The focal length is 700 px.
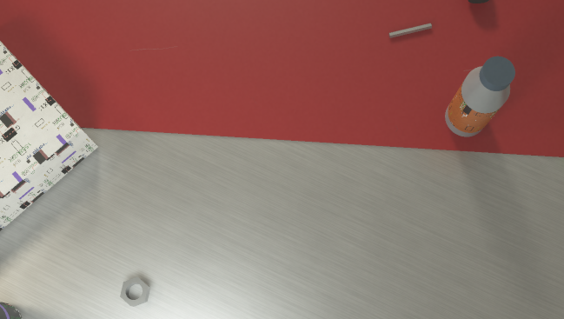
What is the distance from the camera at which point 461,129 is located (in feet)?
2.439

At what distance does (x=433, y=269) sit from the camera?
0.724 metres

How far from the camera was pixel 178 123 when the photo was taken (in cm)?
77.0

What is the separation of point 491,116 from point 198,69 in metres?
0.324

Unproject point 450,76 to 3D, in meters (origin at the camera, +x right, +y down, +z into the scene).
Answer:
(0.190, -0.094, 0.779)

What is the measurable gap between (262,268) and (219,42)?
0.857ft

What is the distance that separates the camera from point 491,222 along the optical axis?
735 millimetres

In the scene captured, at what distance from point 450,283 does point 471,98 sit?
195mm

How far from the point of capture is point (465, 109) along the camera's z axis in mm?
696

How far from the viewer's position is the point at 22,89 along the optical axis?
28.20 inches

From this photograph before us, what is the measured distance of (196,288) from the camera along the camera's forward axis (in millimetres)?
724

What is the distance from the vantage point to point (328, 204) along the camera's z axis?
744 mm

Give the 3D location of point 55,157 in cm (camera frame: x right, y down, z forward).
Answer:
(-22.9, -0.2, 70.8)

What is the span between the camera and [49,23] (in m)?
0.805

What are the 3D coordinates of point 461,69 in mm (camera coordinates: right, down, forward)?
(203, -101, 780)
